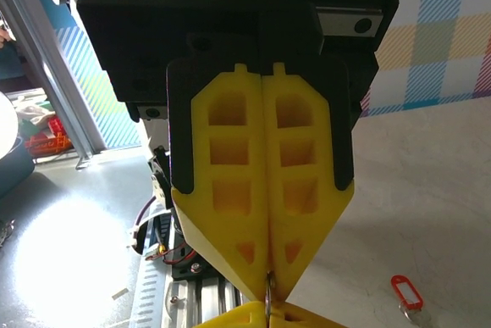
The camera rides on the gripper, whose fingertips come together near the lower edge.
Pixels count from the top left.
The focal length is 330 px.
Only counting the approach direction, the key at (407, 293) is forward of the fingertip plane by twenty-three centimetres.
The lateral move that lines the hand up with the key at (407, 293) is seventeen centimetres right.
